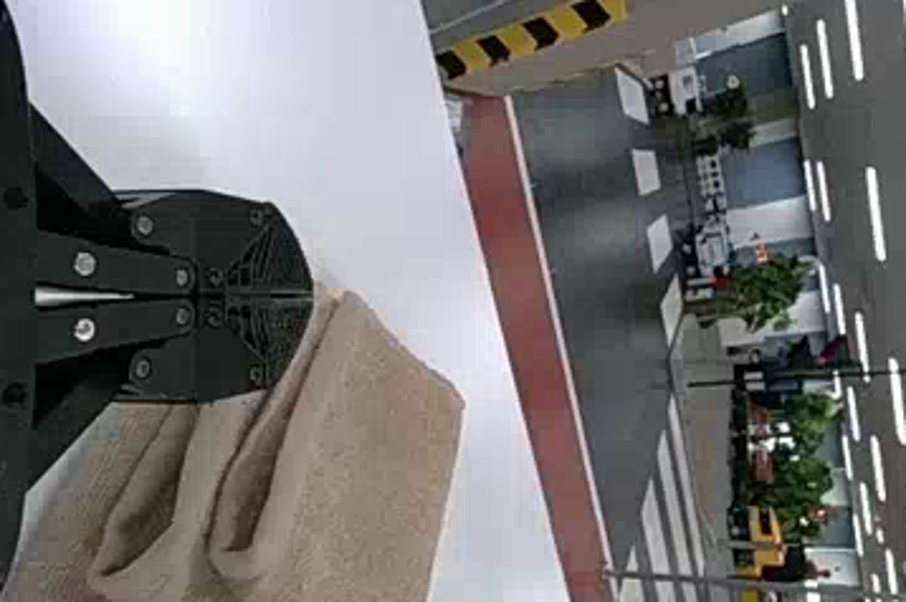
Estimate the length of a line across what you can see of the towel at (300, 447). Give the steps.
Actual span ≈ 20.1 cm
Edges: (92, 447), (456, 447)
Span in the image = 456 - 92 = 364 px
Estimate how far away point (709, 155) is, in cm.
1244.4
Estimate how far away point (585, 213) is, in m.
4.115
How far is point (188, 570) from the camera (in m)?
0.229
